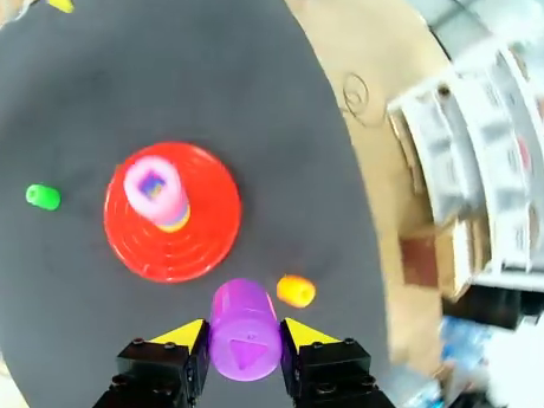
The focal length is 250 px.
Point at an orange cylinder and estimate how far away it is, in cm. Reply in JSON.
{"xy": [297, 291], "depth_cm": 29.4}
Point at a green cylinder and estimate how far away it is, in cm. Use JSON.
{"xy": [40, 196], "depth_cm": 22.0}
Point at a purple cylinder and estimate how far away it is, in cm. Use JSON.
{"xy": [245, 330], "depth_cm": 9.3}
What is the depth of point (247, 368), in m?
0.090
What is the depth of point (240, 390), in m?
0.326
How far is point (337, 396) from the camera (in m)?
0.062
